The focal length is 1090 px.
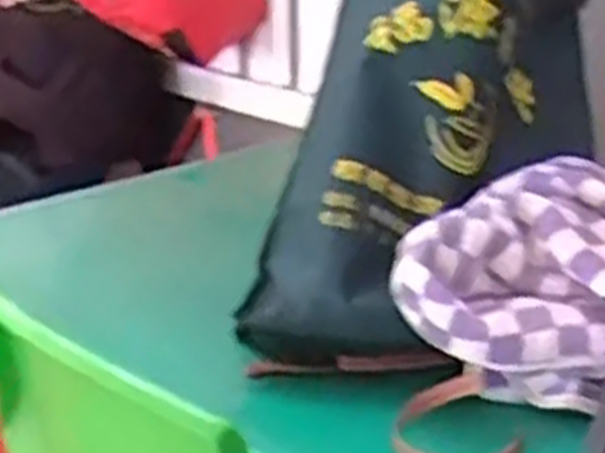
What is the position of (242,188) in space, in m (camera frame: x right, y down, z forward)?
(-0.058, -0.037, 1.053)

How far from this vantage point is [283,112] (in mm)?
1428

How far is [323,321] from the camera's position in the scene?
71.1 cm

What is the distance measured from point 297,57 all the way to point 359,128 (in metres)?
0.670

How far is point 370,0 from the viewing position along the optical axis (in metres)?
0.819

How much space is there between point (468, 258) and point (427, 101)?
5.20 inches

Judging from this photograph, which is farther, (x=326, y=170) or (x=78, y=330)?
(x=78, y=330)

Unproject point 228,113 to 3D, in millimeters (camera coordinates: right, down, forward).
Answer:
(-101, -154, 1498)

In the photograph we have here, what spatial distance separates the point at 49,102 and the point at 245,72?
295mm

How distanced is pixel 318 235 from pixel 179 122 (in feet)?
2.885

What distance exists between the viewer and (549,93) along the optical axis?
0.816 meters

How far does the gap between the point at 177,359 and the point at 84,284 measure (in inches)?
10.69

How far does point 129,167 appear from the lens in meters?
1.592

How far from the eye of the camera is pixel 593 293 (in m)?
0.666

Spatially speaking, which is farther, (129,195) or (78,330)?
(129,195)

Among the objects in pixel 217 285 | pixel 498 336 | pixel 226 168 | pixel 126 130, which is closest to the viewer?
pixel 498 336

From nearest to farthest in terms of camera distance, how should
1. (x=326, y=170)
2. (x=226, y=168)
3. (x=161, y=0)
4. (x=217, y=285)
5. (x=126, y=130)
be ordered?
(x=326, y=170), (x=217, y=285), (x=226, y=168), (x=161, y=0), (x=126, y=130)

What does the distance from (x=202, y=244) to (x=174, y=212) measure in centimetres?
12.4

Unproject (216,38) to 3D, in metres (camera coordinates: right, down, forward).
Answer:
(-0.114, -0.248, 1.452)

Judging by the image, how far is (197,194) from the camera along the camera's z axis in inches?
44.08

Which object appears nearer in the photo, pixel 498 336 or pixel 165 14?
pixel 498 336

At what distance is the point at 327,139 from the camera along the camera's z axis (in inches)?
29.09

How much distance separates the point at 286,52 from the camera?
54.95 inches
